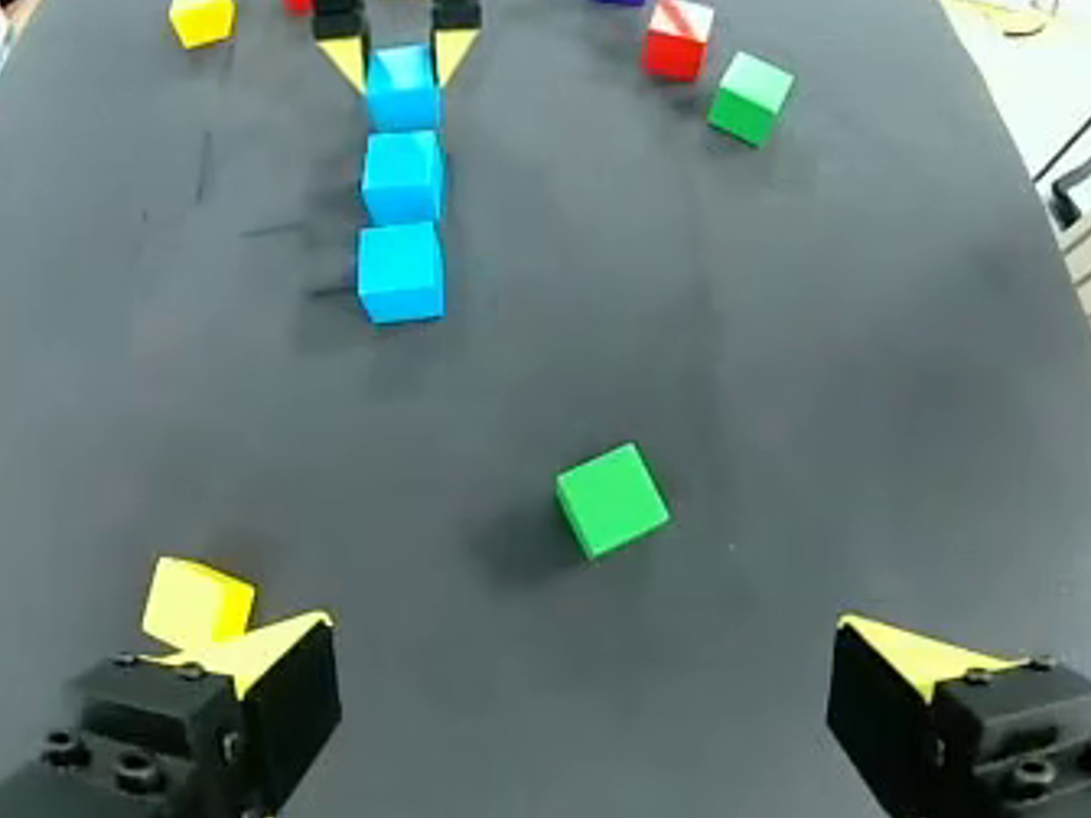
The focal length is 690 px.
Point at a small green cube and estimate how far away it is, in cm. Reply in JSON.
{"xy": [610, 506], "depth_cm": 23.0}
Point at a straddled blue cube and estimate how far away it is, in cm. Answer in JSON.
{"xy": [402, 255], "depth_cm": 25.9}
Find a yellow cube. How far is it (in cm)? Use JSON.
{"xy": [206, 11], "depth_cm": 31.7}
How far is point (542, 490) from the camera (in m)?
0.261
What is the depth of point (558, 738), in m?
0.229
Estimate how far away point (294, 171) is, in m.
0.306
